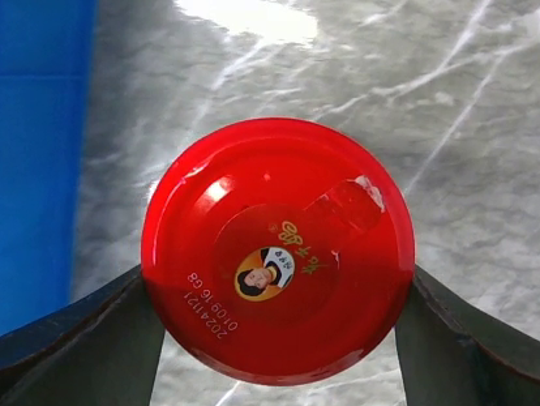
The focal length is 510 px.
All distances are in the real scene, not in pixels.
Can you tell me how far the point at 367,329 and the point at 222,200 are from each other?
0.152 feet

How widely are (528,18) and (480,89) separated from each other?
1.42 inches

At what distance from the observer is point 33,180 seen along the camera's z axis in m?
0.242

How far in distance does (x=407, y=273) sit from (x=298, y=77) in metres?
0.151

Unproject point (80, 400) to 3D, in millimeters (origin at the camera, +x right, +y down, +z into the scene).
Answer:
(-33, 34, 90)

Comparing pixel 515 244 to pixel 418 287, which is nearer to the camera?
pixel 418 287

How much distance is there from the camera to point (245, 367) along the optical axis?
126 millimetres

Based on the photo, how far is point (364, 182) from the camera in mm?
118

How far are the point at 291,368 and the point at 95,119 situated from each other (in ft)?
0.659

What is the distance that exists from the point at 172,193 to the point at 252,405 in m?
0.215

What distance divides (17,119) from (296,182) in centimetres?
15.6

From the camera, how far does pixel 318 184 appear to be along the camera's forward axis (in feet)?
0.390

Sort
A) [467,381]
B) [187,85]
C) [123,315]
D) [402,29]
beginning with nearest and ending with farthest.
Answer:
[467,381] < [123,315] < [402,29] < [187,85]

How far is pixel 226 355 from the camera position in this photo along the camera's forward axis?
0.126 metres

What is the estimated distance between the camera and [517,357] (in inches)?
2.97

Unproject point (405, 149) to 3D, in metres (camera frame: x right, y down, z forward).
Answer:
(0.066, -0.026, 0.248)

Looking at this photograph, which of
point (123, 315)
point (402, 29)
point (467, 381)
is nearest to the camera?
point (467, 381)

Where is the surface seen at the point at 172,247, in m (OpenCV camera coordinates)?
(-0.023, 0.011, 0.124)

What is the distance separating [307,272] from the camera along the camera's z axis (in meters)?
0.121

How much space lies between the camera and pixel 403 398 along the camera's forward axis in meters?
0.279

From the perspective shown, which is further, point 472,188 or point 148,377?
point 472,188

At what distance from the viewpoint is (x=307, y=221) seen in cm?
12.0
